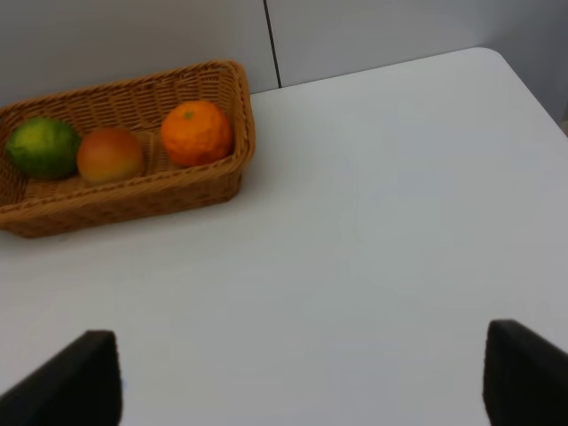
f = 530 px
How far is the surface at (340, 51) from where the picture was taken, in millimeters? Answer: The surface at (340, 51) sits about 636 millimeters away.
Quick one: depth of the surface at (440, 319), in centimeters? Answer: Looks like 41.9 centimeters.
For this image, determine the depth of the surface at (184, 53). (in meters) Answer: That's 0.605 meters.
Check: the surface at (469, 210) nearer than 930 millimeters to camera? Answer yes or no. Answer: yes
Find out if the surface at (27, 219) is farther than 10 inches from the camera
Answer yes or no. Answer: yes
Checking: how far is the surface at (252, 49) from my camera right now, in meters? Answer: Close to 0.614 meters.
